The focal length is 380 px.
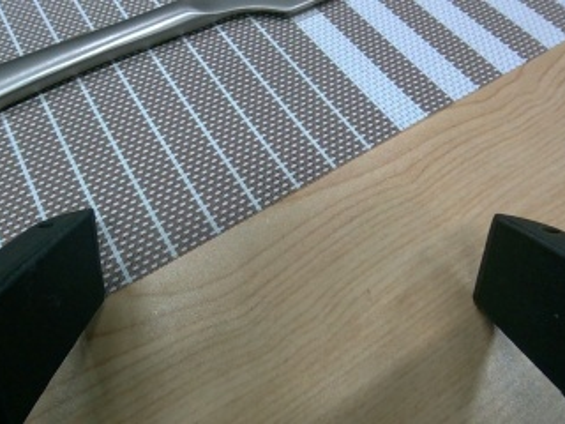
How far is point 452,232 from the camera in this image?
10.7cm

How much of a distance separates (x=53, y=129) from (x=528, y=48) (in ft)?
0.532

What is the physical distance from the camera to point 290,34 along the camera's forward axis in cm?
13.6

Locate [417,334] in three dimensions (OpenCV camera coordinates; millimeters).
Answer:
(32, 30, 95)

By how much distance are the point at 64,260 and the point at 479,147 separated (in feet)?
0.381

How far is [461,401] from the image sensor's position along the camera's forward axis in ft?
0.292

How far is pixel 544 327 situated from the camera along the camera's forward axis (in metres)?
0.073

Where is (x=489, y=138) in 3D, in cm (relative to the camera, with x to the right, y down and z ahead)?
(6.3, -2.2, 12.2)

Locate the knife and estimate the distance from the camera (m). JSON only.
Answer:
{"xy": [53, 60], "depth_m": 0.117}

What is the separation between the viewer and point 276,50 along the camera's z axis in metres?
0.132

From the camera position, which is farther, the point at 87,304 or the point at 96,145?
the point at 96,145

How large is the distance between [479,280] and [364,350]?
33mm

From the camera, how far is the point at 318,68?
13.0 centimetres

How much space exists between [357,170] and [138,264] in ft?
0.218

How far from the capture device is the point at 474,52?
0.453 ft

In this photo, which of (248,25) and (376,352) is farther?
(248,25)

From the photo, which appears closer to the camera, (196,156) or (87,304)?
(87,304)

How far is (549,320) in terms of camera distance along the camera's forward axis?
0.235ft
